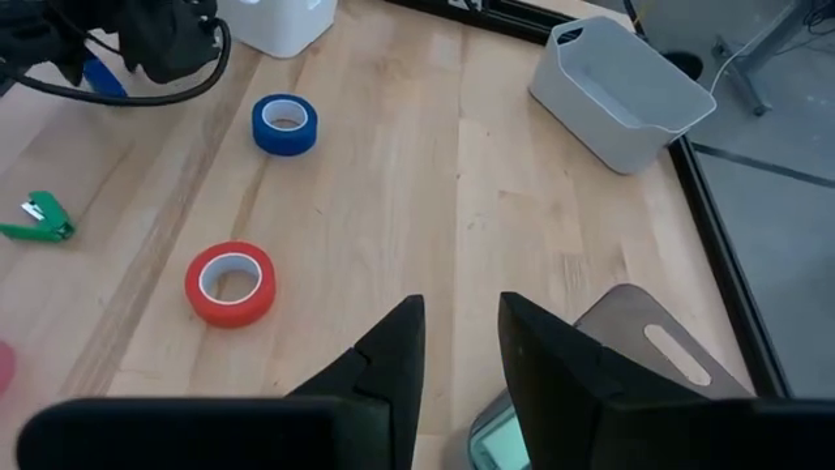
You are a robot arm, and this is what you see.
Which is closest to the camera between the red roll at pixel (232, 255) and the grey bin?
red roll
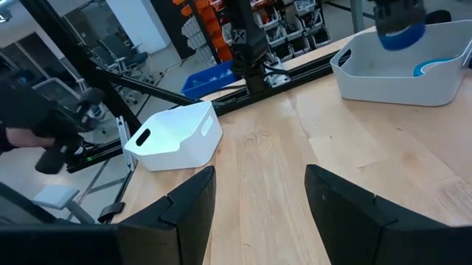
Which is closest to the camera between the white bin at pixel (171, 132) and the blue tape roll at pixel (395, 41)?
blue tape roll
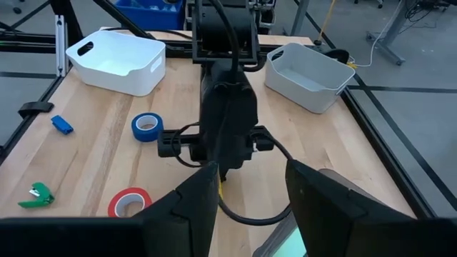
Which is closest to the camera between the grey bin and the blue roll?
blue roll
